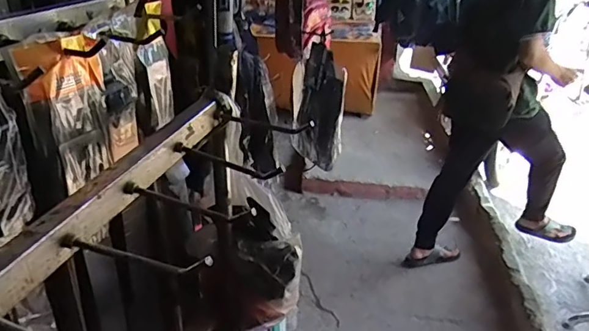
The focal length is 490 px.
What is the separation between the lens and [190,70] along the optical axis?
2.213 feet

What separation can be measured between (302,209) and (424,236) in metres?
0.78

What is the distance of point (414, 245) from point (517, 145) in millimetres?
652

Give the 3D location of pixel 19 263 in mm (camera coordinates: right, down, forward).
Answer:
(-154, 55, 274)

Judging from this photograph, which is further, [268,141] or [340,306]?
[340,306]

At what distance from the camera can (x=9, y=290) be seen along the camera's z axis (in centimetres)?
27.0

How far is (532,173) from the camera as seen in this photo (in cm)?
215.9

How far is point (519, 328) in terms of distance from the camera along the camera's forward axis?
187.6cm

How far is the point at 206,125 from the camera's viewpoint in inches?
18.89

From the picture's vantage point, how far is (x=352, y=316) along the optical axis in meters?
2.04

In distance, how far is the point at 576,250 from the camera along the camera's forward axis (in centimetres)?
248.4

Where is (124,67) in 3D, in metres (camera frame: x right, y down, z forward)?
(-0.155, -0.090, 0.447)

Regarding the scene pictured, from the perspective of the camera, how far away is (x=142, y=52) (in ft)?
1.66

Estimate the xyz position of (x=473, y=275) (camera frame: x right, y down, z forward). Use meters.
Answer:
(0.789, 0.485, 2.146)

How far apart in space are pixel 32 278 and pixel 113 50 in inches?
8.81

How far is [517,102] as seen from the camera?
6.268 ft

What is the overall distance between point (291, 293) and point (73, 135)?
0.34 metres

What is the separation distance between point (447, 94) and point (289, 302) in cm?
177.0

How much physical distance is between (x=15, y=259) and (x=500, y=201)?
2786 millimetres

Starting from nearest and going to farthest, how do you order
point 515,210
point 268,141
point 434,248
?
point 268,141 → point 434,248 → point 515,210

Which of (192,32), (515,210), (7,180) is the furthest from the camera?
(515,210)

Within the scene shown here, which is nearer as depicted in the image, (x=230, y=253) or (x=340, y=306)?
(x=230, y=253)
